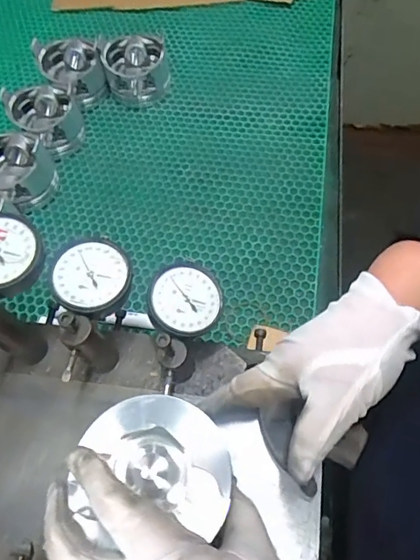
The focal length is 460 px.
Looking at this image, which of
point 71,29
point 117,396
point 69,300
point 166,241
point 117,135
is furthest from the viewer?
point 71,29

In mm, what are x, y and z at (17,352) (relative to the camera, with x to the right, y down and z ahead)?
(-142, 53, 342)

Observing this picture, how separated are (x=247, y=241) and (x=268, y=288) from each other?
0.069m

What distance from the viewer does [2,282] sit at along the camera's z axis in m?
0.295

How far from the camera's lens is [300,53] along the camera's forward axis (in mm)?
767

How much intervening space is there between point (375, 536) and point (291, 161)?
486mm

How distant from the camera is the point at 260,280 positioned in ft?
1.765

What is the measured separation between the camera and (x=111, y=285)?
31.2 centimetres

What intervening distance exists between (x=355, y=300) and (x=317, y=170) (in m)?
0.370

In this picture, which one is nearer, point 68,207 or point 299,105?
point 68,207

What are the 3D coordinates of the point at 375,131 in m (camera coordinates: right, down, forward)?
(0.806, -0.726, 2.258)

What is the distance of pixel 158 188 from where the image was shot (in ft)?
2.007

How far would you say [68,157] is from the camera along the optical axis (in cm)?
64.5

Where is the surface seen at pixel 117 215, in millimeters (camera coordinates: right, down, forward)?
(-119, -82, 595)

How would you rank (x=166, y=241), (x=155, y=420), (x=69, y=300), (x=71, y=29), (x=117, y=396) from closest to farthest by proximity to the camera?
(x=155, y=420), (x=69, y=300), (x=117, y=396), (x=166, y=241), (x=71, y=29)

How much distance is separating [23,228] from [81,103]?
0.444 meters

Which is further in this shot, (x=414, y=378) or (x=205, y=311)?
(x=205, y=311)

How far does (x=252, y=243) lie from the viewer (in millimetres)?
563

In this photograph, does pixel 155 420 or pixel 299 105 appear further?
pixel 299 105

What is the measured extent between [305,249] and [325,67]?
355mm

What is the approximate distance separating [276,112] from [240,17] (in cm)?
25.8

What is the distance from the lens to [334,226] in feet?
1.878

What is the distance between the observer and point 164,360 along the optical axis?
319mm
